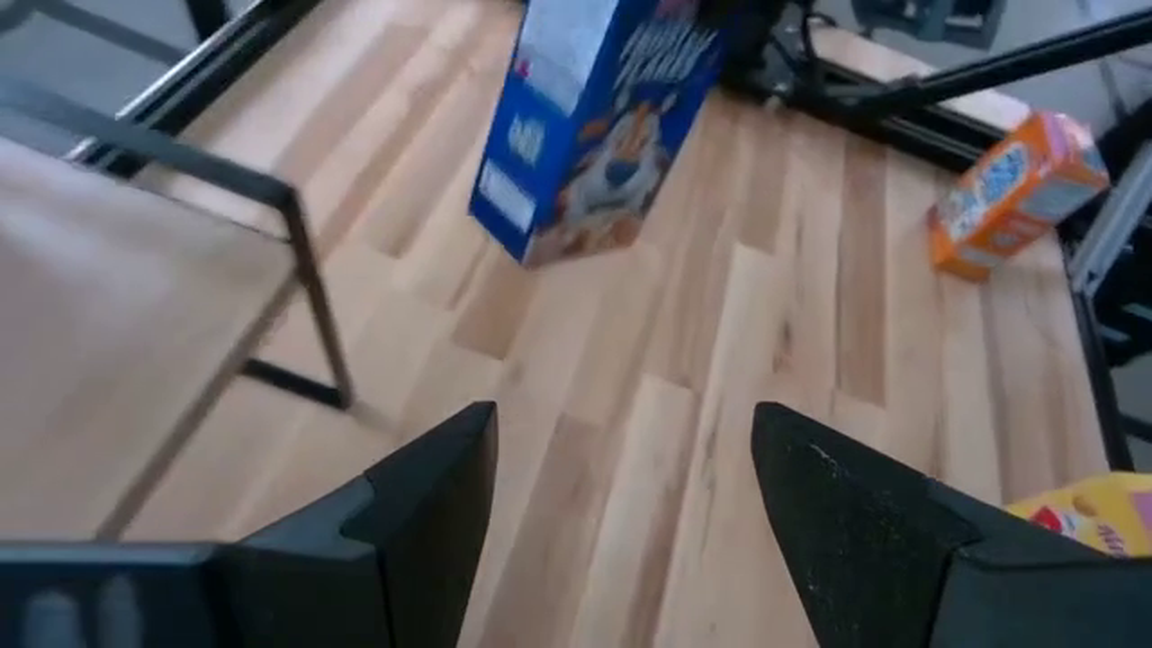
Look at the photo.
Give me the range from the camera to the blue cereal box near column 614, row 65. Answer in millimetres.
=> The depth is 193 millimetres.
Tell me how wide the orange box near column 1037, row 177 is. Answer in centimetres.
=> About 8.1 centimetres across.
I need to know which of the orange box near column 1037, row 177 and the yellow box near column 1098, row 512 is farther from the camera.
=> The orange box is deeper.
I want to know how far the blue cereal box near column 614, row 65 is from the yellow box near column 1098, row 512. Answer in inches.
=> About 12.4 inches apart.
